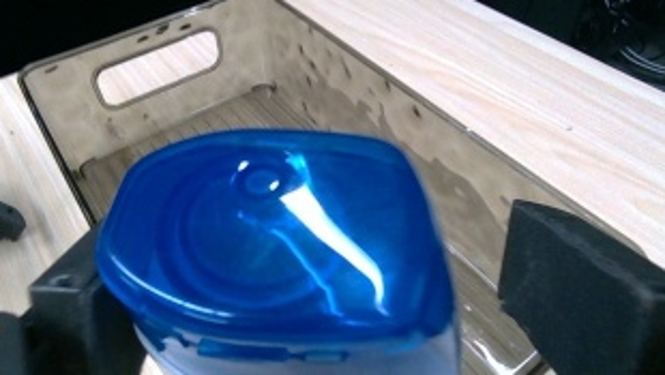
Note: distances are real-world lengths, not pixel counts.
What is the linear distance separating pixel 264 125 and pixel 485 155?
0.527 ft

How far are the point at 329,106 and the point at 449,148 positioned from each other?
0.10 m

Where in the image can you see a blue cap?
(277,245)

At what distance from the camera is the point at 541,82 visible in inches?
14.18

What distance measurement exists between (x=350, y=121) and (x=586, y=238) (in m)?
0.21

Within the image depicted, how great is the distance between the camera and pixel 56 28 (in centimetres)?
79.3

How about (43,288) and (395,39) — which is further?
(395,39)

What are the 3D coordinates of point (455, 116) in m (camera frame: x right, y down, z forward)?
(0.086, -0.050, 0.337)

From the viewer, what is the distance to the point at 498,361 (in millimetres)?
221

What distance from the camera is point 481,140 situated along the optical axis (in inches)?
8.30

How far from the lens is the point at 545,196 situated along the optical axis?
0.636 feet

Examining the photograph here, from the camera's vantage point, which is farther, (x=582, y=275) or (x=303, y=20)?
(x=303, y=20)

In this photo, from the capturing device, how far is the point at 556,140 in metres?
0.32

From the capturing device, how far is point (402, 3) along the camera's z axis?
1.430 feet

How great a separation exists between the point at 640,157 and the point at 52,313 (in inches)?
13.48

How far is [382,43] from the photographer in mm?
394

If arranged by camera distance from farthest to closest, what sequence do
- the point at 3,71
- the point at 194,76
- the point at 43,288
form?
the point at 3,71, the point at 194,76, the point at 43,288

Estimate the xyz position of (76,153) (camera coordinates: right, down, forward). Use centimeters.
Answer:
(-16.6, -2.2, 28.7)
